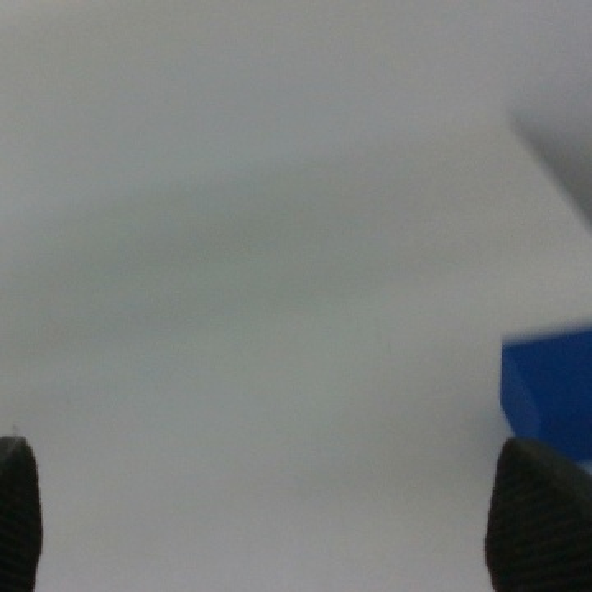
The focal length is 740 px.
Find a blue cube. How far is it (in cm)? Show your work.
Location: (576, 393)
Endpoints: (563, 332), (587, 460)
Apparent size = sqrt((587 - 563)^2 + (460 - 332)^2) = 130 px
Physical size: about 5.9 cm
Depth = focal length * physical size / apparent size = 740 * 5.9 / 130 = 33.6 cm
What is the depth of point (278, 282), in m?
0.503
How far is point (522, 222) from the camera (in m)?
0.495
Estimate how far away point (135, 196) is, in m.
0.615
